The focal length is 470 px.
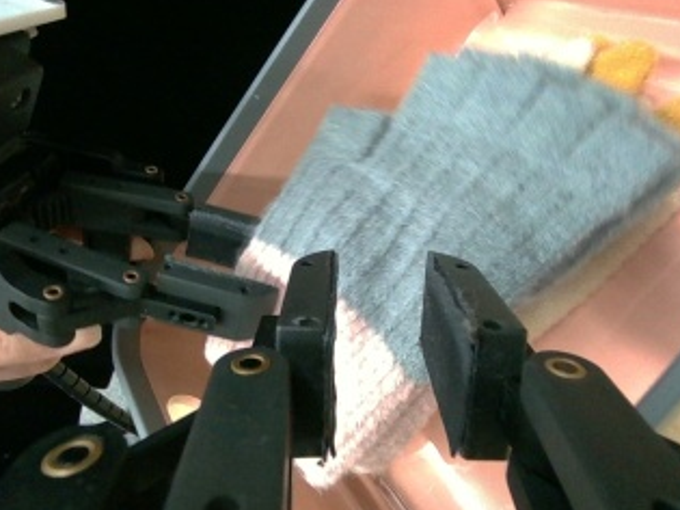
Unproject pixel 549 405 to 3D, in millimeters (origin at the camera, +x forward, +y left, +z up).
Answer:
(61, -27, -19)

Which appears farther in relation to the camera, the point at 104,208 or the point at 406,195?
the point at 104,208

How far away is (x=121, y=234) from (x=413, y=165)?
0.404 ft

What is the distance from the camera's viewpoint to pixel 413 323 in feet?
0.471

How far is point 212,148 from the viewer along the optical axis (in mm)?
217

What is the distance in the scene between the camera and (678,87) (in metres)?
0.183

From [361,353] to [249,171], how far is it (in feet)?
0.390

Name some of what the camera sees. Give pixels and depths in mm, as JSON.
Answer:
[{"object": "grey glove", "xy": [504, 180], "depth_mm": 155}]

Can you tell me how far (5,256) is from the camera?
141 millimetres

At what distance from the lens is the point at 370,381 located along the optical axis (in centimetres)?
14.3

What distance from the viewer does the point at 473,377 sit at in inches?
2.89

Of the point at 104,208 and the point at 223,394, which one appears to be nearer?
the point at 223,394

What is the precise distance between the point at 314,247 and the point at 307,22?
10.8 cm

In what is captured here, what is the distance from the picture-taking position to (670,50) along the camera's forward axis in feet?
0.622

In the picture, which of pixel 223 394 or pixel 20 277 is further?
pixel 20 277

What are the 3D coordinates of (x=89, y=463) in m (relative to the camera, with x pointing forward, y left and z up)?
(0.053, 0.029, -0.024)

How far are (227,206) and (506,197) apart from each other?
13.5cm

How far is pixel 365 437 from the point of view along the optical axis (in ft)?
0.467
